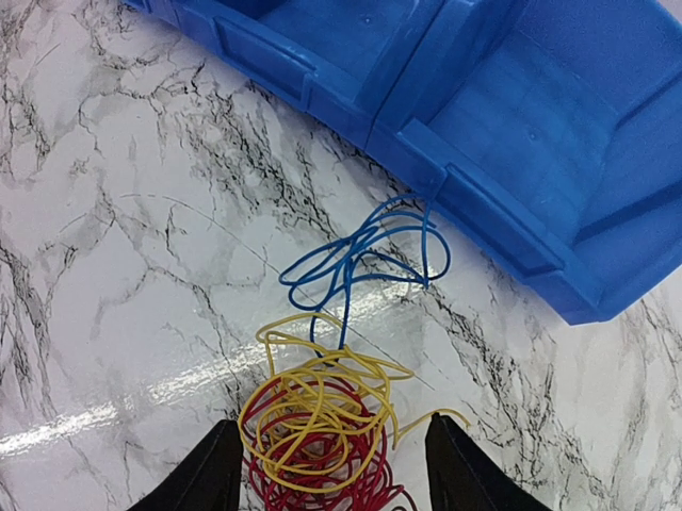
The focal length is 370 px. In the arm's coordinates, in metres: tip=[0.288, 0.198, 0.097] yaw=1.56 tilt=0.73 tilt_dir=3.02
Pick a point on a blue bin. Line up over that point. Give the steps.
Blue bin: at (531, 114)
Going straight down, the gripper lands at: (322, 407)
Error right in the picture: about 0.158 m
Error up in the picture: about 0.185 m
Picture right, in the arm's axes = (cos(yaw), sin(yaw)) = (cos(1.56), sin(1.56)) = (0.011, 1.000)
Picture up, in the arm's axes = (-sin(yaw), cos(yaw)) = (-1.000, 0.011)
Move = error right * picture right + error up * picture up = 0.158 * (0.011, 1.000) + 0.185 * (-1.000, 0.011) = (-0.183, 0.160) m
Target = tip + move = (0.288, 0.198) + (-0.183, 0.160) = (0.105, 0.358) m
Length of the move = sqrt((-0.183)^2 + 0.160^2) = 0.243 m
Already lined up (within 0.02 m)? 0.243 >= 0.02, so no
